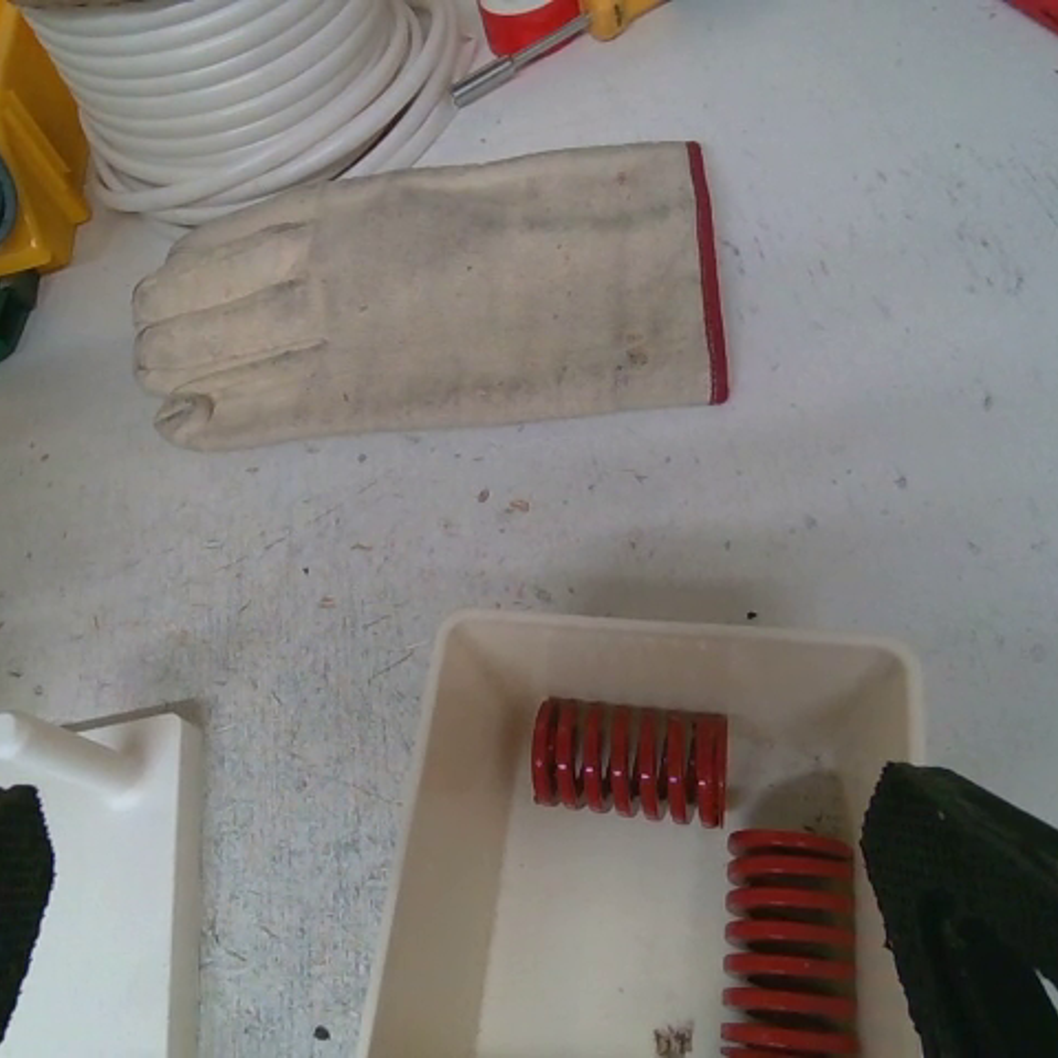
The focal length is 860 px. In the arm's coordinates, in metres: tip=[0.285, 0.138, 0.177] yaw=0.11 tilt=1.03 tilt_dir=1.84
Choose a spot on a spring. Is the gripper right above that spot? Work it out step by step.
Spring: at (602, 759)
Going straight down, the gripper lands at: (605, 948)
Offset right in the image ≈ 0.006 m
Offset up in the image ≈ 0.045 m
Image right, in the arm's axes = (cos(yaw), sin(yaw)) = (cos(0.11), sin(0.11)) = (0.994, 0.110)
Image up, in the arm's axes = (-sin(yaw), cos(yaw)) = (-0.110, 0.994)
Move = offset right · image right + offset up · image up = 0.006 · (0.994, 0.110) + 0.045 · (-0.110, 0.994) = (0.001, 0.045) m
New position = tip + move = (0.285, 0.138) + (0.001, 0.045) = (0.286, 0.183) m
Length of the move = √(0.001² + 0.045²) = 0.045 m
Lined up (within 0.02 m)? 0.045 ≥ 0.02, so no
